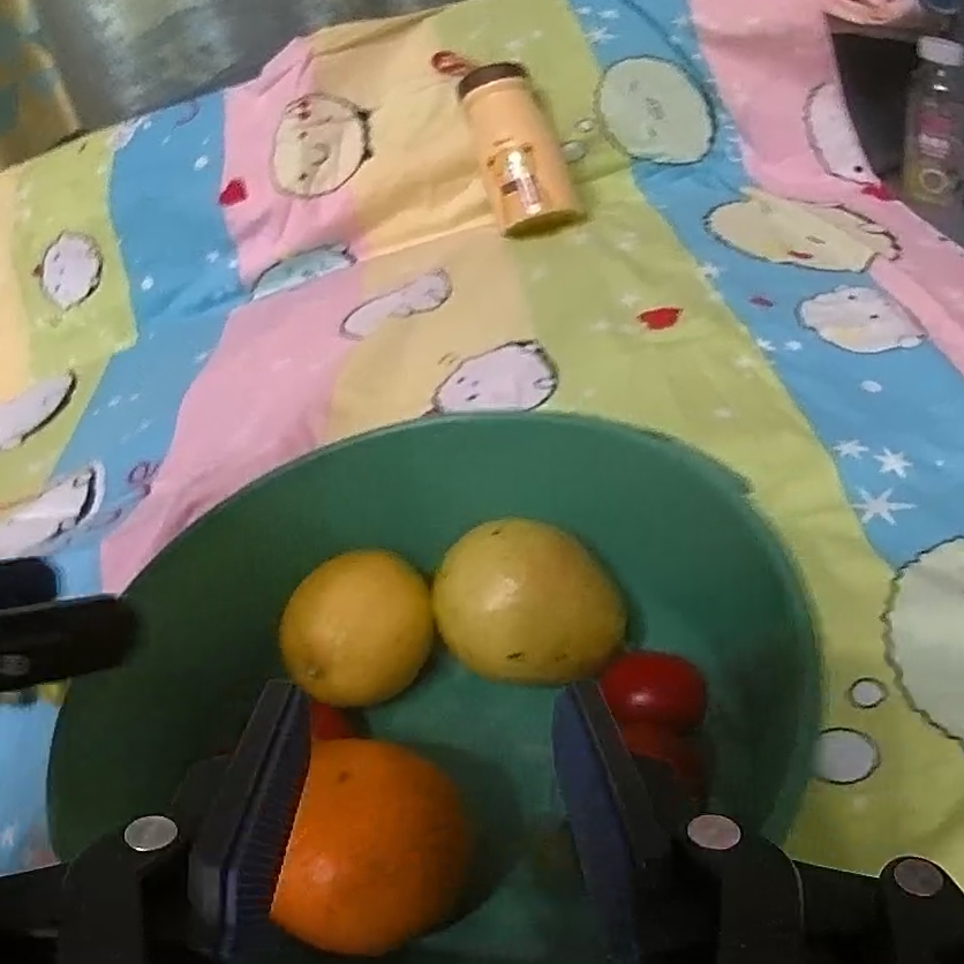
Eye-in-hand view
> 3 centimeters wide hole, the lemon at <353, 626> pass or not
no
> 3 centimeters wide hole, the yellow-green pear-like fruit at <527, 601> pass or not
no
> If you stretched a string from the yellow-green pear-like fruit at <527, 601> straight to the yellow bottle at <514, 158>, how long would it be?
0.411 meters
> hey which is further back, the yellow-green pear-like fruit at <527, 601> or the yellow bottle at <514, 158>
the yellow bottle
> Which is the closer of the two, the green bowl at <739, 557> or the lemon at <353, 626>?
the green bowl
